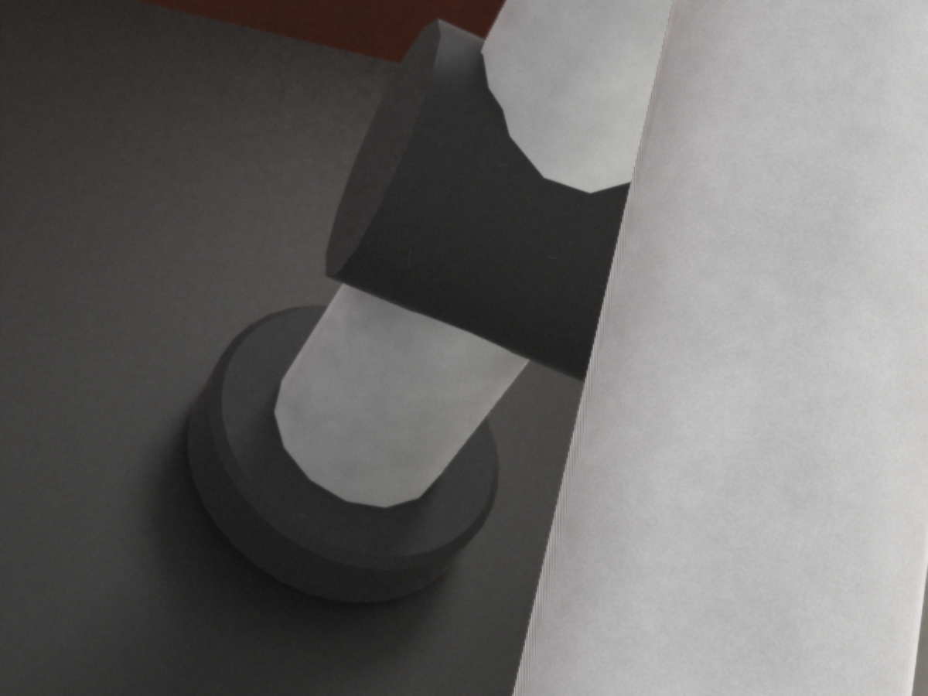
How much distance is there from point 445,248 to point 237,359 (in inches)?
6.78

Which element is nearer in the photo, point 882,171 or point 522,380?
point 882,171

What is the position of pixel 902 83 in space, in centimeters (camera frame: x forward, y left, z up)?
(41.6, -9.2, 5.6)

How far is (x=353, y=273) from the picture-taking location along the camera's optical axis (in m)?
0.669

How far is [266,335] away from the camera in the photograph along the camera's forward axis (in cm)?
81.1

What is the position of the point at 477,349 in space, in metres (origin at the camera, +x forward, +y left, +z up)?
(0.704, -0.005, 0.000)

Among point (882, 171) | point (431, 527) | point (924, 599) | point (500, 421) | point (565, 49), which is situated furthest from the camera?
point (500, 421)

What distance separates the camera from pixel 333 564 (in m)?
0.768

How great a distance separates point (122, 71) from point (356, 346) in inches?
9.94

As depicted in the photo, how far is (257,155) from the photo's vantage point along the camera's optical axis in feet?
3.009

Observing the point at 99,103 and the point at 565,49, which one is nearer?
the point at 565,49

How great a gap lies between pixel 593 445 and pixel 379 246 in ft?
0.904

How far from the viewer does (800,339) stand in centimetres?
38.0

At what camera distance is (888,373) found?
38.3cm

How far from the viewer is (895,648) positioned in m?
0.365

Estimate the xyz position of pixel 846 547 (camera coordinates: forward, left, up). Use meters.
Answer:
(0.363, -0.070, -0.037)

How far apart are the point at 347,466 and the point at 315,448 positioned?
0.58 inches

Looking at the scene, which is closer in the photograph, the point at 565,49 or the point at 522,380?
the point at 565,49

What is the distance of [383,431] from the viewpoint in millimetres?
745

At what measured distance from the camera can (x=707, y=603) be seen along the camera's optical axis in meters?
0.352

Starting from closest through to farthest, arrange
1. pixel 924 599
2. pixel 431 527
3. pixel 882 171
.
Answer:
pixel 882 171, pixel 924 599, pixel 431 527

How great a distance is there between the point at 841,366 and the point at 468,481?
0.442 m

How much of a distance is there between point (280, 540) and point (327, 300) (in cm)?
15.3
